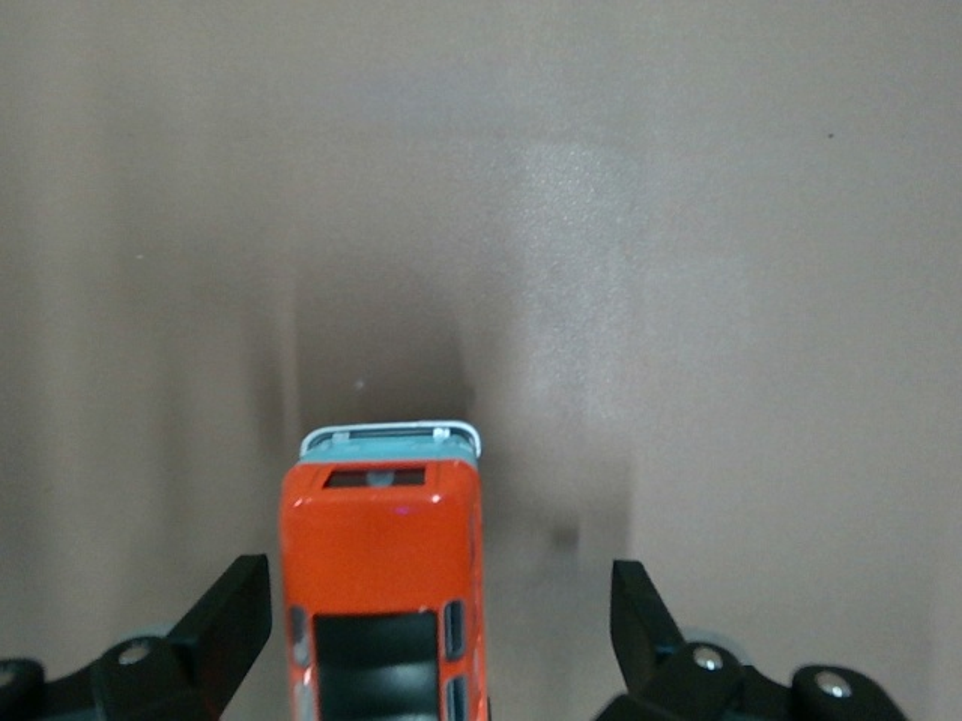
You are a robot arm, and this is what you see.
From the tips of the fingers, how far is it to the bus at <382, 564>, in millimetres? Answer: The fingertips are 44 millimetres from the bus at <382, 564>.
